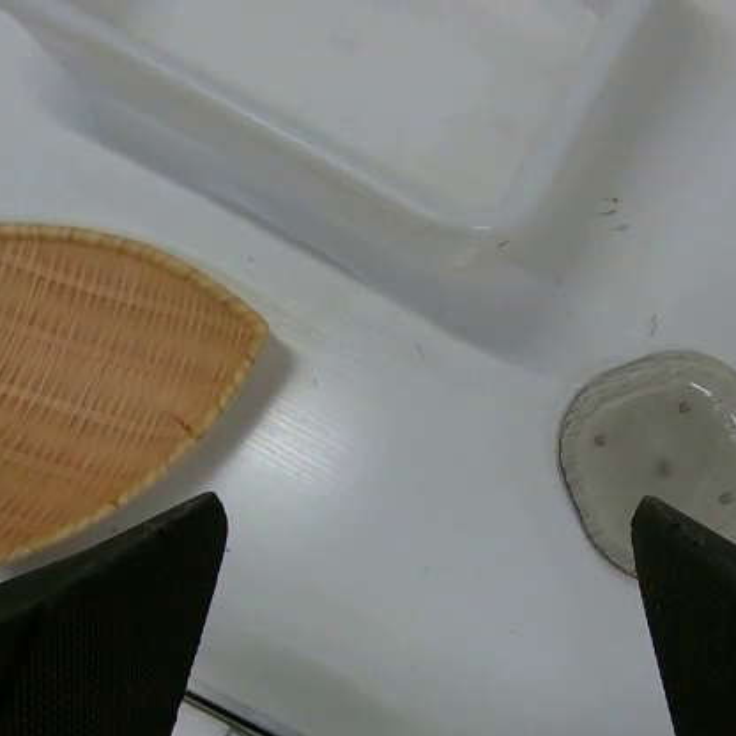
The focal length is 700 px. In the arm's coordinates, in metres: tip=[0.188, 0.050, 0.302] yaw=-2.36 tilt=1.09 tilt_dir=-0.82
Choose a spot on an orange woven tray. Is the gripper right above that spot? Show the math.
Orange woven tray: at (71, 358)
Where the gripper would land: (421, 550)
Gap right in the picture ≈ -0.226 m
Gap up in the picture ≈ 0.117 m
Picture right, in the arm's axes = (cos(yaw), sin(yaw)) = (cos(-2.36), sin(-2.36)) = (-0.710, -0.704)
Picture up, in the arm's axes = (-sin(yaw), cos(yaw)) = (0.704, -0.710)
Move = gap right × picture right + gap up × picture up = -0.226 × (-0.710, -0.704) + 0.117 × (0.704, -0.710) = (0.243, 0.076) m
Goal = tip + move = (0.188, 0.050) + (0.243, 0.076) = (0.431, 0.126) m
Distance to move = √(0.243² + 0.076²) = 0.255 m
Lined up (within 0.02 m)? 0.255 ≥ 0.02, so no
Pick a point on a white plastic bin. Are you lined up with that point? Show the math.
White plastic bin: at (409, 128)
Where the gripper would land: (421, 550)
Gap right in the picture ≈ -0.015 m
Gap up in the picture ≈ 0.296 m
Picture right, in the arm's axes = (cos(yaw), sin(yaw)) = (cos(-2.36), sin(-2.36)) = (-0.710, -0.704)
Picture up, in the arm's axes = (-sin(yaw), cos(yaw)) = (0.704, -0.710)
Move = gap right × picture right + gap up × picture up = -0.015 × (-0.710, -0.704) + 0.296 × (0.704, -0.710) = (0.219, -0.200) m
Goal = tip + move = (0.188, 0.050) + (0.219, -0.200) = (0.407, -0.150) m
Distance to move = √(0.219² + (-0.200)²) = 0.297 m
Lined up (within 0.02 m)? 0.297 ≥ 0.02, so no
